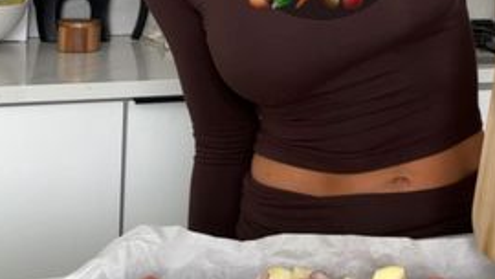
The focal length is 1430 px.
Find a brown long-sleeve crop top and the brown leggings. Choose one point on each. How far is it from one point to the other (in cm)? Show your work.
Brown long-sleeve crop top: at (345, 57), depth ≈ 151.7 cm
Brown leggings: at (356, 212), depth ≈ 152.8 cm
Gap in the image plane ≈ 16.5 cm
Depth gap = 152.8 - 151.7 = 1.1 cm
Straight-line distance = √(gap in the image plane² + depth gap²) = √(16.5² + 1.1²) = 16.5 cm
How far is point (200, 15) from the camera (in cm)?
158.2
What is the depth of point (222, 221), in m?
1.642
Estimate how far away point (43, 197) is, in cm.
209.8
